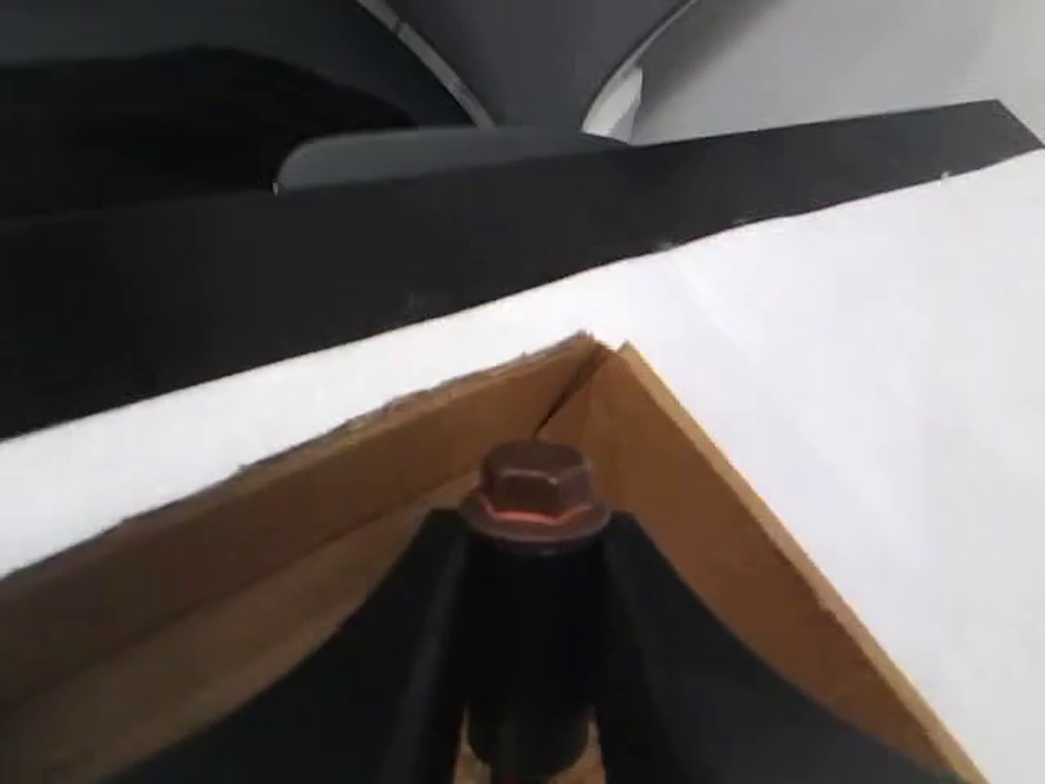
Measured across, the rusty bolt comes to 1.6 cm.
